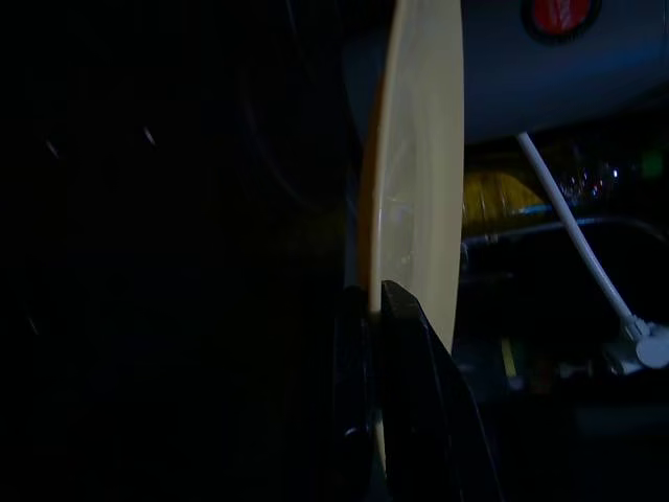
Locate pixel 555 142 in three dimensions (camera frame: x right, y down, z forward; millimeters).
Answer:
(214, -102, 421)

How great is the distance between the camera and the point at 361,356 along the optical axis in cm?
7.7

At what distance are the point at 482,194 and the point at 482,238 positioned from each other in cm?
8.4

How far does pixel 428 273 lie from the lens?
0.22m

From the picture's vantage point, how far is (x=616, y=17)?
0.904 ft

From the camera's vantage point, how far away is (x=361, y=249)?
0.305 ft

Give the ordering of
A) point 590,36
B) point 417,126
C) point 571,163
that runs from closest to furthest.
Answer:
point 417,126
point 590,36
point 571,163

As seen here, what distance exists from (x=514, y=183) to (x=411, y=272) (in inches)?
11.69

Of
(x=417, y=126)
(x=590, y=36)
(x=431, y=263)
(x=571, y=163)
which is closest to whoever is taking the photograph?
(x=417, y=126)

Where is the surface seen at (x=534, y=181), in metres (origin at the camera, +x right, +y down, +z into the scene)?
(0.203, -0.067, 0.441)

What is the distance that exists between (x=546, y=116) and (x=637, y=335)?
0.24 m

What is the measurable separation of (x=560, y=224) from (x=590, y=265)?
5.8 centimetres

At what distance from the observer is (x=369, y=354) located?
8.2cm

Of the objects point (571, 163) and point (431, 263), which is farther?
point (571, 163)

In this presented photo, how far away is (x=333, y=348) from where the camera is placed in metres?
0.08

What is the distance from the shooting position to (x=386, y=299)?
0.288ft

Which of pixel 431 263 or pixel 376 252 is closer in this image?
pixel 376 252

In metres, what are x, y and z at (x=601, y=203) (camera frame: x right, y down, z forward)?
(0.270, -0.044, 0.438)

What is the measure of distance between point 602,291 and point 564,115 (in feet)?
0.73

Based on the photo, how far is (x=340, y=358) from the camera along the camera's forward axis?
7.6 centimetres

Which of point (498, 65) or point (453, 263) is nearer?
point (453, 263)

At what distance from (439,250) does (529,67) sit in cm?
16.0

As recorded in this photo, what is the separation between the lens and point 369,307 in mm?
89
